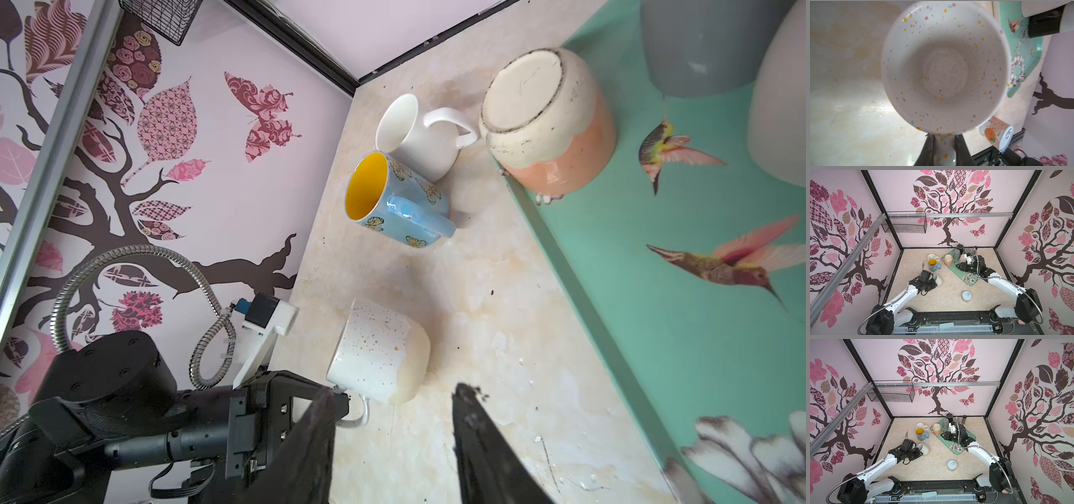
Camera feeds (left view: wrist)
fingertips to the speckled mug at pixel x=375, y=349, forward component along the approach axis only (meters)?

0.142 m

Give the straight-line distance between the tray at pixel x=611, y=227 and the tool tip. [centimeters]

23.9 cm

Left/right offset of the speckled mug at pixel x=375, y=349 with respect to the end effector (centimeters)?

left: 1.4 cm

